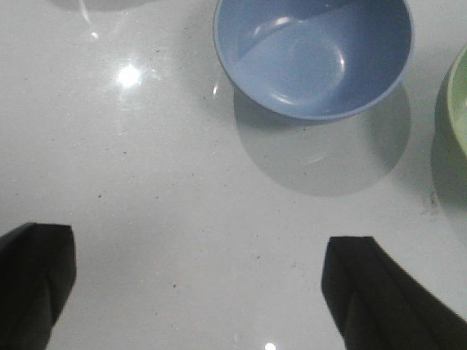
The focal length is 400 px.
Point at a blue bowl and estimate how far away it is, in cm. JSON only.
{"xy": [312, 53], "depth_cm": 33.4}
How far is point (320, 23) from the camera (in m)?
0.332
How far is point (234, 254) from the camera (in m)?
0.293
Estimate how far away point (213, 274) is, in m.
0.290
